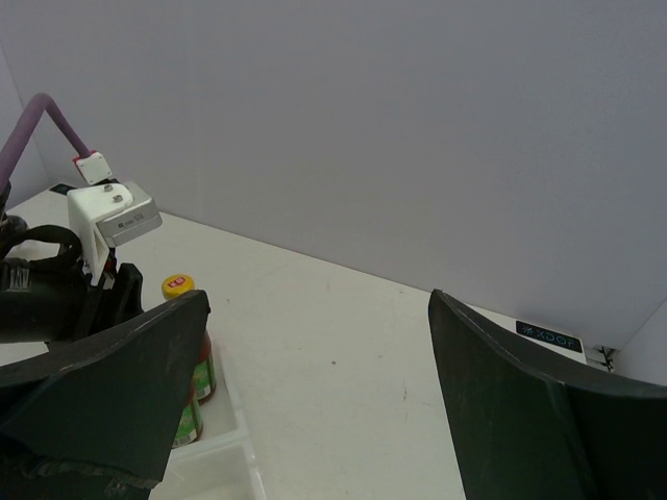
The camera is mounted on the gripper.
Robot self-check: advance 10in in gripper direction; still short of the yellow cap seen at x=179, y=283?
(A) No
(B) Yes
A
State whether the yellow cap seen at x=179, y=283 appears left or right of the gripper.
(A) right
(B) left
B
